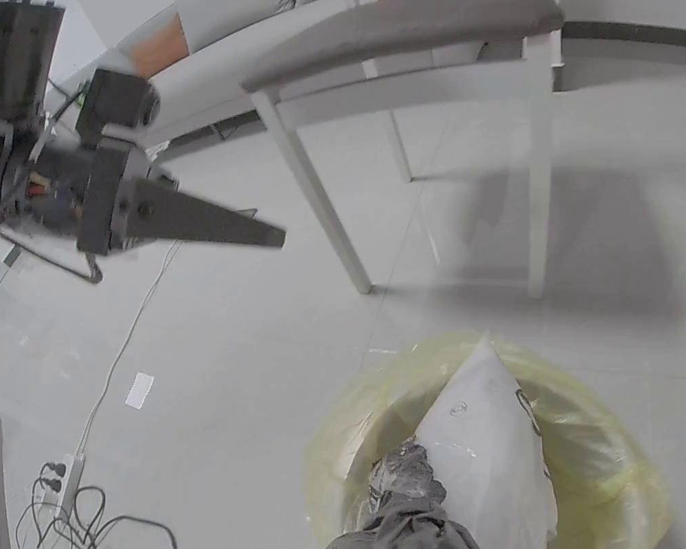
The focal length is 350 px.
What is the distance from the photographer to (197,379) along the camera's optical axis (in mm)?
755

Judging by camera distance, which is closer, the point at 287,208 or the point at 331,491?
the point at 331,491

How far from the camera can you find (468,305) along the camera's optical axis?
1.966ft

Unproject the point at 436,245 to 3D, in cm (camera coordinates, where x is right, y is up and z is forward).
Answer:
(19.3, 6.5, 73.0)

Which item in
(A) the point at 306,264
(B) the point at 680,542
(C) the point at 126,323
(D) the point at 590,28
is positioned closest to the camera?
(B) the point at 680,542

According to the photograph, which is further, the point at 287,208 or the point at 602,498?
the point at 287,208

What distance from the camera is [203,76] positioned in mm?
1481

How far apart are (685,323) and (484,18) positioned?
53.7 centimetres

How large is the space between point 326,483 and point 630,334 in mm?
508

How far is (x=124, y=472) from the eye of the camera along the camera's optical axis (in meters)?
0.677

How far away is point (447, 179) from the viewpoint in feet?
2.873

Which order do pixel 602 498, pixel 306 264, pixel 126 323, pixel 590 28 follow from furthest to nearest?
1. pixel 590 28
2. pixel 126 323
3. pixel 306 264
4. pixel 602 498

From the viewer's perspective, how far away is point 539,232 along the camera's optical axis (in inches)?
18.15

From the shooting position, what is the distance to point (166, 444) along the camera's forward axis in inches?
26.55

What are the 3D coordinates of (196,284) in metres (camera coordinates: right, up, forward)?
(-0.416, -0.018, 1.005)

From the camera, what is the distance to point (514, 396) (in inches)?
4.83

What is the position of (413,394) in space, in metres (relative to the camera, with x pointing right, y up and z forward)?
(0.057, -0.098, 0.278)

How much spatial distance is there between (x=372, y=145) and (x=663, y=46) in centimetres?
152.2

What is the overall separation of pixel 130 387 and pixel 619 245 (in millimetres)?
1163

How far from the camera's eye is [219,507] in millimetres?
534

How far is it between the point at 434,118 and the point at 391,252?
2.066ft

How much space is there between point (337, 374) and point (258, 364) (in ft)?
0.608

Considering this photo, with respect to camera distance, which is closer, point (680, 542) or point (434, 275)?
point (680, 542)
